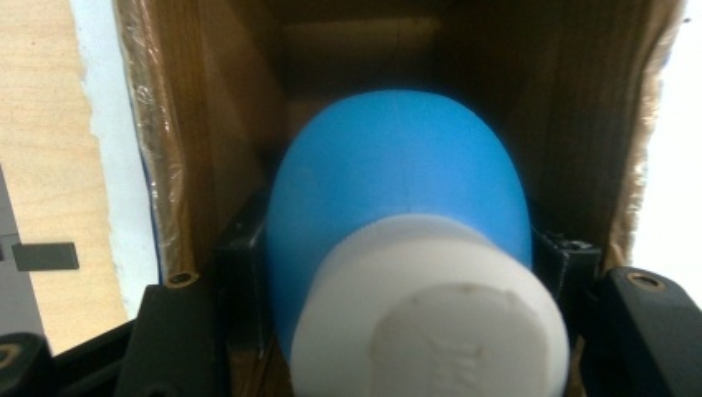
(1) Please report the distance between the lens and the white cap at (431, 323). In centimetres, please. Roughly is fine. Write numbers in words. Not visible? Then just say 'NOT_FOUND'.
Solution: five centimetres
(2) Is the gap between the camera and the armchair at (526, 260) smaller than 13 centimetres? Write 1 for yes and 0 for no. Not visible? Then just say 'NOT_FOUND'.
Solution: NOT_FOUND
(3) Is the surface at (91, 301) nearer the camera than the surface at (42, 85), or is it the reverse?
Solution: the surface at (42, 85)
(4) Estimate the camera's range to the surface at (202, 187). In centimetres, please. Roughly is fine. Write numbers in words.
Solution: nine centimetres
